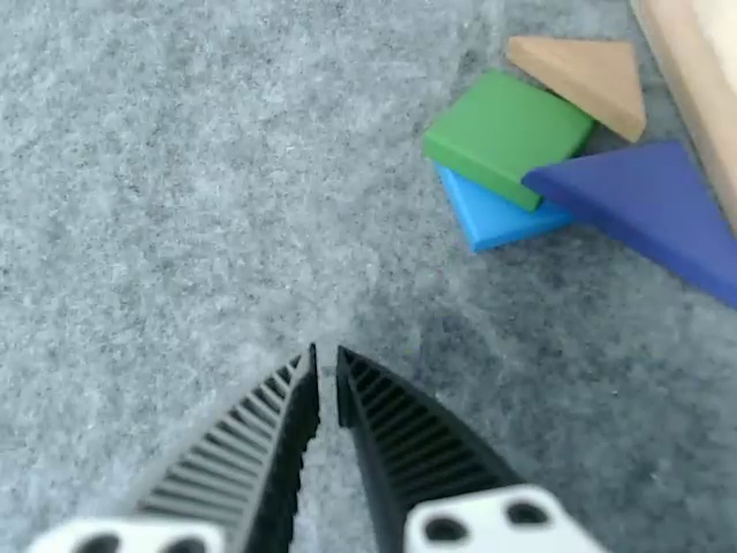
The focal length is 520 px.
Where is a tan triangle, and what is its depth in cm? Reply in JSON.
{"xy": [587, 75], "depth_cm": 13.6}
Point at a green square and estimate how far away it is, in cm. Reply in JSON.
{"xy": [507, 137], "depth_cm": 13.5}
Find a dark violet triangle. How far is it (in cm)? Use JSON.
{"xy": [645, 202], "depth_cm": 12.0}
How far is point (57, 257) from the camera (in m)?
0.162
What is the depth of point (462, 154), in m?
0.132
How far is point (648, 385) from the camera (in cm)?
13.0
